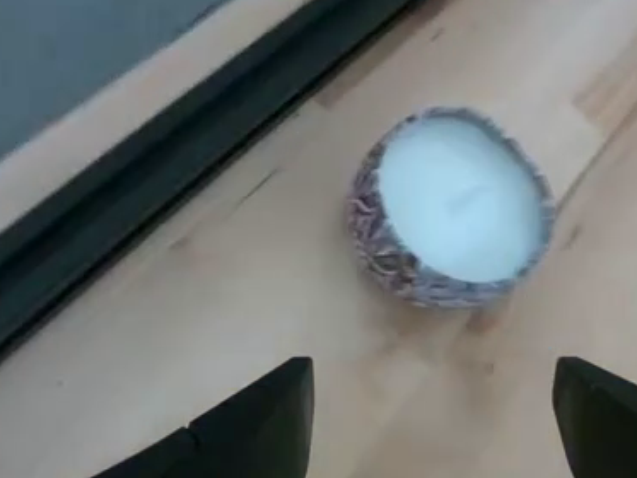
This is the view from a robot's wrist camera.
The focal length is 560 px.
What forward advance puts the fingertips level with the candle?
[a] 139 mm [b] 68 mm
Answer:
[b] 68 mm
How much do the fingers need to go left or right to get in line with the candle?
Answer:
8 mm to the right
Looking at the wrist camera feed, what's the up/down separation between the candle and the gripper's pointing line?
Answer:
20 mm up
